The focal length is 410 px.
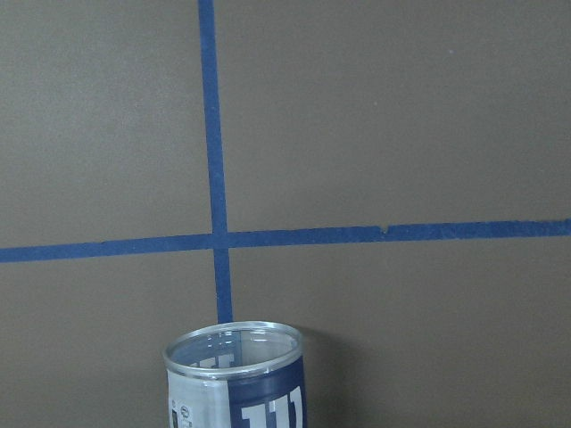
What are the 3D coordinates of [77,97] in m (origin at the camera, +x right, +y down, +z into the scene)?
(-0.140, -0.080, 0.278)

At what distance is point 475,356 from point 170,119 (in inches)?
9.42

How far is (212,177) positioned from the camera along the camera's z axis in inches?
10.49

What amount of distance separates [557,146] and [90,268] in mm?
301

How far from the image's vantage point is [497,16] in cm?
24.1

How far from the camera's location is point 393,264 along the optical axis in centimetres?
25.2

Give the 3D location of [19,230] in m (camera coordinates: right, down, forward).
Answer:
(-0.185, 0.010, 0.286)

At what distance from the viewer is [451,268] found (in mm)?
247

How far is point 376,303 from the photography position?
254 millimetres

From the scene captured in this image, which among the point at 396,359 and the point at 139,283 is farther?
the point at 139,283

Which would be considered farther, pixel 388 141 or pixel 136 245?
pixel 136 245

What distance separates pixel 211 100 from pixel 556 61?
0.206m

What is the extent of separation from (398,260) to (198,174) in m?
0.137

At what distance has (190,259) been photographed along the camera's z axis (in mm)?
270

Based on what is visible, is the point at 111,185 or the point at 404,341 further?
the point at 111,185

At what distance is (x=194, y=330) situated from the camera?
27.0 cm

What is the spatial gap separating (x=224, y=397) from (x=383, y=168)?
155 mm

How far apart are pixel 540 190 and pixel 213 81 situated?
0.208m

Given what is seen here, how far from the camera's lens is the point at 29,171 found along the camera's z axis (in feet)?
0.932

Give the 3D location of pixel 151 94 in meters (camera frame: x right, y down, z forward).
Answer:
(-0.088, -0.079, 0.271)

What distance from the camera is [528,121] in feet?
0.786
